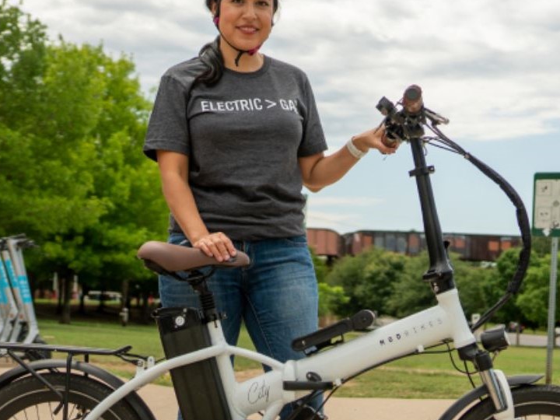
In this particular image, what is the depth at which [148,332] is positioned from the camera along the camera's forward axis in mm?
32750

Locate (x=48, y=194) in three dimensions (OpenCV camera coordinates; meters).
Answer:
(-6.56, -0.45, 29.17)

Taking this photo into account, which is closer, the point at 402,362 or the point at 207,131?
the point at 207,131

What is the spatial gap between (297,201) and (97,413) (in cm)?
100

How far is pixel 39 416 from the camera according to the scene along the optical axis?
3405mm

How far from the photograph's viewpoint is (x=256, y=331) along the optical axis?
3645 mm

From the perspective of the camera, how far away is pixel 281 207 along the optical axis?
354 centimetres

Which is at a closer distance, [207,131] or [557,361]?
[207,131]

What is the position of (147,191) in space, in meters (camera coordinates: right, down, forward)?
(-4.76, -0.66, 37.03)

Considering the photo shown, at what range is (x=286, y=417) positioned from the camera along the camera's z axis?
3.36 metres

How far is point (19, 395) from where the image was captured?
3.40 m

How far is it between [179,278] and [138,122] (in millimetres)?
35135

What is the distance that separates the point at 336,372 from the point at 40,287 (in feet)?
196

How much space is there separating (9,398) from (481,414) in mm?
1534

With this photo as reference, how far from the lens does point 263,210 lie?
351 centimetres

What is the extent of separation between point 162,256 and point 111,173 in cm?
3253

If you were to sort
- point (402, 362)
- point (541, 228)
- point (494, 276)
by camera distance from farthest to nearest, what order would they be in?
point (494, 276) > point (402, 362) > point (541, 228)

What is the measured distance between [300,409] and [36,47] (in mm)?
26187

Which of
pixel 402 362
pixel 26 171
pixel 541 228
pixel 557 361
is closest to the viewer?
pixel 541 228

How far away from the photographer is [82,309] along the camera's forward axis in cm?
5392

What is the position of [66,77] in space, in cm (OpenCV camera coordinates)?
(-595, -369, 2872)

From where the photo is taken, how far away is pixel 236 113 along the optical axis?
3.49 metres

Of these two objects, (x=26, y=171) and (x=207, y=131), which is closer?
(x=207, y=131)
